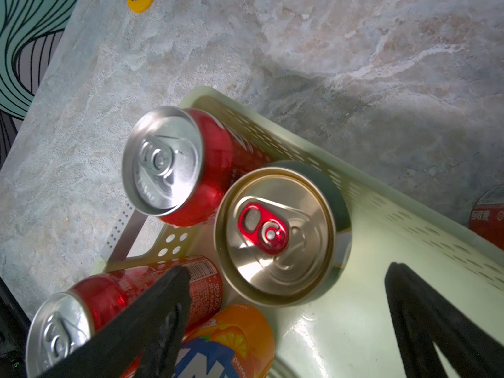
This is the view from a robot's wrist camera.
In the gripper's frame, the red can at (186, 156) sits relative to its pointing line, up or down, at 50 mm up.
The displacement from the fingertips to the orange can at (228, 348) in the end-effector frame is 44 mm left, 75 mm down and 25 mm forward.
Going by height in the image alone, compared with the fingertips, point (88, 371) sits lower.
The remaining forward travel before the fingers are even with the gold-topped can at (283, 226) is 25 mm.
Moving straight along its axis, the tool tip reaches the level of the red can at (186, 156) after 47 mm.
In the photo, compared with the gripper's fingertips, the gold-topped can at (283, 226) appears higher.
